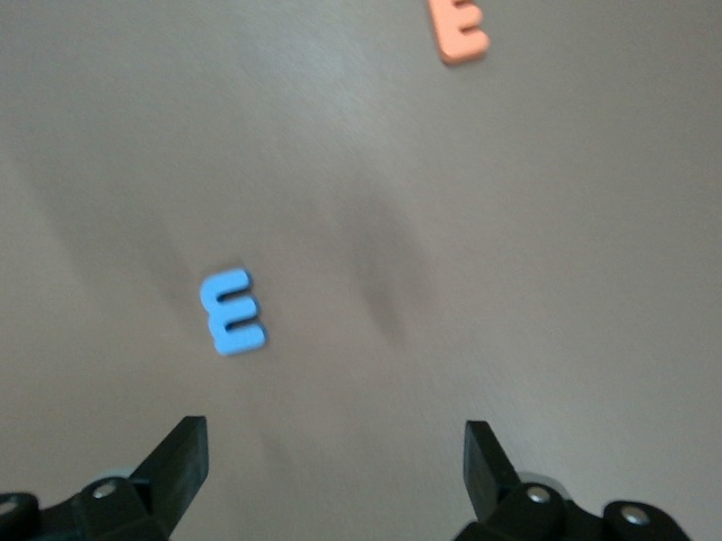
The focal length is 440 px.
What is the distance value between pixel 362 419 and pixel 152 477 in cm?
11.7

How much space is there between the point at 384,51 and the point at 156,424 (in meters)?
0.211

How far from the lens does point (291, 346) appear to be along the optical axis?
0.213m

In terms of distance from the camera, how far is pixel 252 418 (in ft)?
0.710

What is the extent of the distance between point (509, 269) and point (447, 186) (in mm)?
50

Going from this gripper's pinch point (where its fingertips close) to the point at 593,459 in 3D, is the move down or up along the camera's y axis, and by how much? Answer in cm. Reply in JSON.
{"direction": "down", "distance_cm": 3.1}

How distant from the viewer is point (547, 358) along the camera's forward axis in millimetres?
214

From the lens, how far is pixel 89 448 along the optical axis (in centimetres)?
21.8

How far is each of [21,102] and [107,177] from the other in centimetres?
5.1

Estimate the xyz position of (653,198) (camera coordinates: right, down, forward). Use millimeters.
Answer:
(137, -36, 206)

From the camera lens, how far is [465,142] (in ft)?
0.666

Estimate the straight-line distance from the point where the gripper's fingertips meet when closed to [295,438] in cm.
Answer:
6.2

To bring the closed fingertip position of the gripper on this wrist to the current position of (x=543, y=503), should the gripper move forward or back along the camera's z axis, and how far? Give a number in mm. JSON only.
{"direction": "back", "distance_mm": 64}

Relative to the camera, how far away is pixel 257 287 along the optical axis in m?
0.210

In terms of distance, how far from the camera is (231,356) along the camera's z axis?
0.213m

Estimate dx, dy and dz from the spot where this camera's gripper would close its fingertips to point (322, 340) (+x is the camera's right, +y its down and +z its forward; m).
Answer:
(-0.010, -0.030, 0.048)

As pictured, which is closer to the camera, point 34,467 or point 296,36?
point 296,36

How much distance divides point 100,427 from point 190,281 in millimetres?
88

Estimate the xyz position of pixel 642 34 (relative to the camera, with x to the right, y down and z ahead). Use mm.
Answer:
(127, -110, 198)

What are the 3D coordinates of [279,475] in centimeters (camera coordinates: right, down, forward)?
(-4.3, 10.1, 21.9)

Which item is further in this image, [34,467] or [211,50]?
[34,467]

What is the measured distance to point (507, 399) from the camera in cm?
21.6

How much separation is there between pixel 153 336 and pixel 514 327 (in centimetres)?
17.6

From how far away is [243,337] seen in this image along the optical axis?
0.204 m
